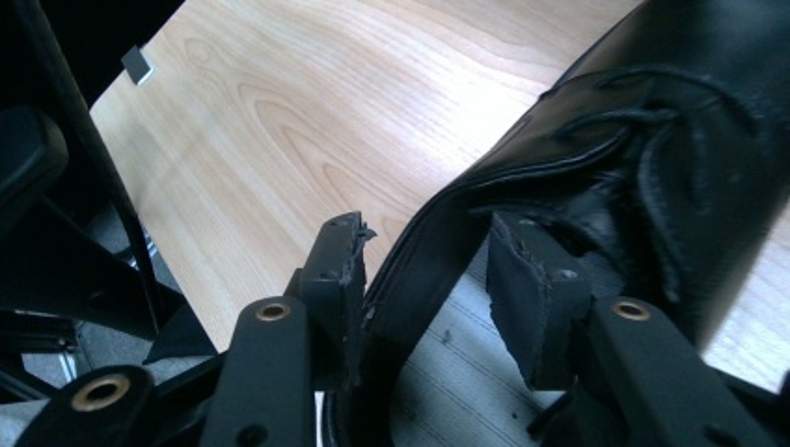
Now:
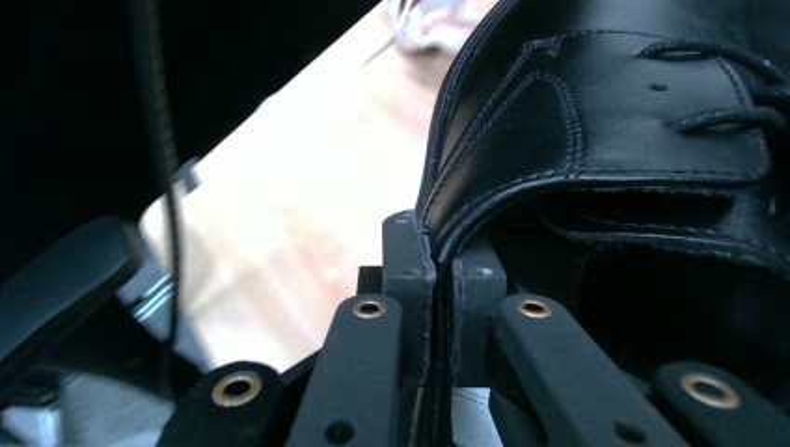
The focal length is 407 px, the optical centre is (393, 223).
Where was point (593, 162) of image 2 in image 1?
moved
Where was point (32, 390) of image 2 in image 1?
[42, 336]
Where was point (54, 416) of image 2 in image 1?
[74, 358]
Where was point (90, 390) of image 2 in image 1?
[101, 333]
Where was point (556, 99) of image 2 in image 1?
moved
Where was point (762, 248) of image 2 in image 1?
on the gripper
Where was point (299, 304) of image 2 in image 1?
[280, 198]
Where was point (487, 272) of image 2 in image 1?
on the gripper
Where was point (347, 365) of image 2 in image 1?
on the gripper
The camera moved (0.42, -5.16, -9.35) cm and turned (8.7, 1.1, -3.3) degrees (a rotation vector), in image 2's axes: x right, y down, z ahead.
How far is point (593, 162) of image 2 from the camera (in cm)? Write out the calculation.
Match in image 1: it moved, so can't triangulate
Estimated depth ≈ 7.7 cm
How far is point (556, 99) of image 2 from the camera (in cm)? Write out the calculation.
Match in image 1: it moved, so can't triangulate
Estimated depth ≈ 8.9 cm
